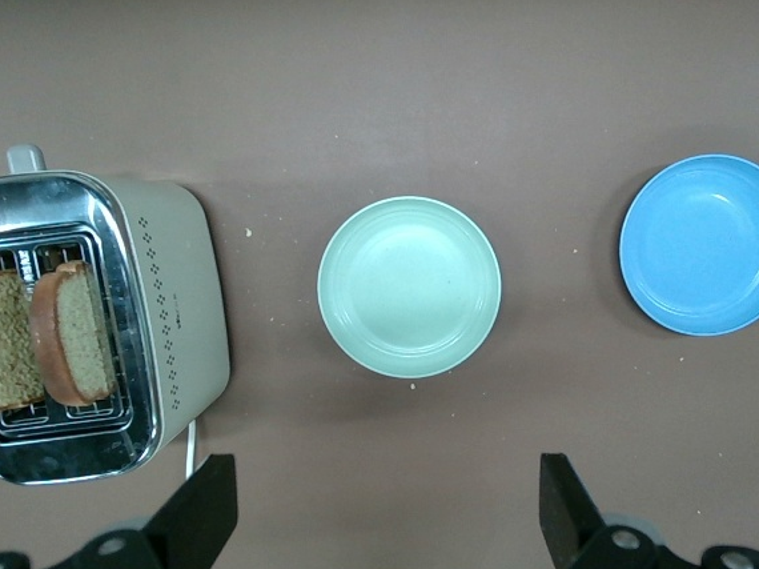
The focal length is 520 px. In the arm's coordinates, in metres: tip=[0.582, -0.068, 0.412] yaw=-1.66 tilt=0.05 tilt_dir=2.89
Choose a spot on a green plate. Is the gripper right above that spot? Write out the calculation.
Green plate: at (410, 276)
Where the gripper would land: (416, 275)
Error right in the picture ≈ -0.007 m
Error up in the picture ≈ -0.001 m
Picture right, in the arm's axes = (cos(yaw), sin(yaw)) = (cos(-1.66), sin(-1.66)) = (-0.089, -0.996)
Picture up, in the arm's axes = (-sin(yaw), cos(yaw)) = (0.996, -0.089)
Move = error right × picture right + error up × picture up = -0.007 × (-0.089, -0.996) + (-0.001) × (0.996, -0.089) = (0.000, 0.007) m
Goal = tip + move = (0.582, -0.068) + (0.000, 0.007) = (0.582, -0.061) m
Distance to move = √(0.000² + 0.007²) = 0.007 m
Lined up (within 0.02 m)? 0.007 < 0.02, so yes
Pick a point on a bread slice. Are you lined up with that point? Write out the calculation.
Bread slice: at (67, 316)
Where the gripper would land: (416, 275)
Error right in the picture ≈ -0.249 m
Error up in the picture ≈ 0.007 m (as if seen from straight overhead; perspective puts the point's pixel below the landing spot)
Picture right, in the arm's axes = (cos(yaw), sin(yaw)) = (cos(-1.66), sin(-1.66)) = (-0.089, -0.996)
Picture up, in the arm's axes = (-sin(yaw), cos(yaw)) = (0.996, -0.089)
Move = error right × picture right + error up × picture up = -0.249 × (-0.089, -0.996) + 0.007 × (0.996, -0.089) = (0.029, 0.247) m
Goal = tip + move = (0.582, -0.068) + (0.029, 0.247) = (0.611, 0.179) m
Distance to move = √(0.029² + 0.247²) = 0.249 m
Lined up (within 0.02 m)? 0.249 ≥ 0.02, so no
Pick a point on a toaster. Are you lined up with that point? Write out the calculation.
Toaster: at (141, 233)
Where the gripper would land: (416, 275)
Error right in the picture ≈ -0.222 m
Error up in the picture ≈ 0.061 m
Picture right, in the arm's axes = (cos(yaw), sin(yaw)) = (cos(-1.66), sin(-1.66)) = (-0.089, -0.996)
Picture up, in the arm's axes = (-sin(yaw), cos(yaw)) = (0.996, -0.089)
Move = error right × picture right + error up × picture up = -0.222 × (-0.089, -0.996) + 0.061 × (0.996, -0.089) = (0.081, 0.216) m
Goal = tip + move = (0.582, -0.068) + (0.081, 0.216) = (0.663, 0.148) m
Distance to move = √(0.081² + 0.216²) = 0.231 m
Lined up (within 0.02 m)? 0.231 ≥ 0.02, so no
